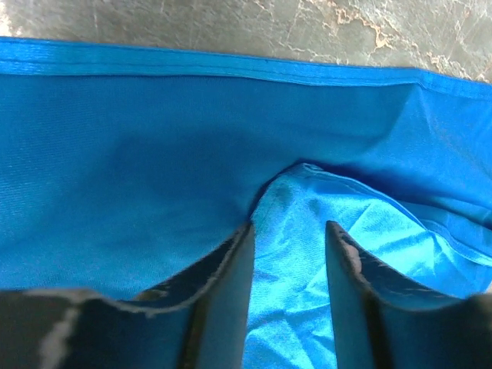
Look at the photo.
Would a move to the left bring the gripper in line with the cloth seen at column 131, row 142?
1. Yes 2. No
1
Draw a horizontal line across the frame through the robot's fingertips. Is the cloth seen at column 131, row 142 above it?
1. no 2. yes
2
